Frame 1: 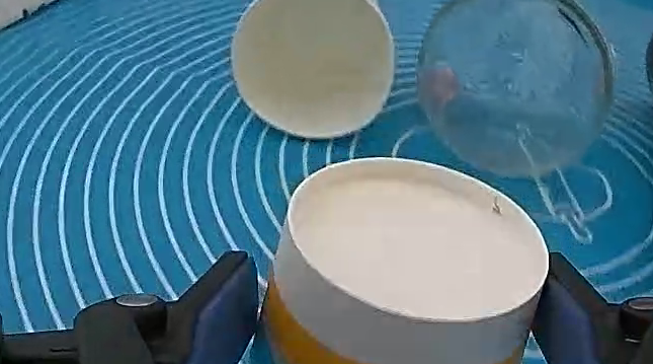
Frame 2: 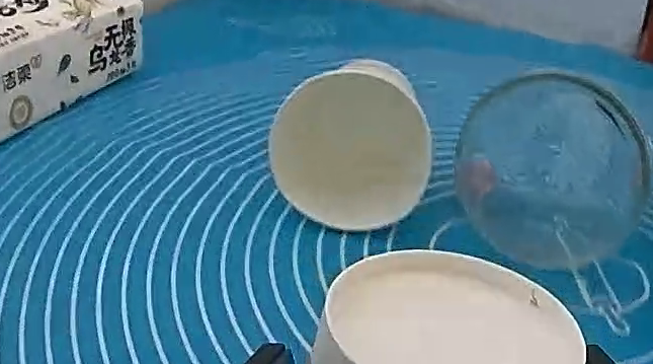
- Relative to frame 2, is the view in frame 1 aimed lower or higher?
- Lower.
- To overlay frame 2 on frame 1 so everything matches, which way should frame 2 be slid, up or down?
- Up.
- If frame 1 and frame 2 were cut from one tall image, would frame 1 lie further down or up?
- Down.
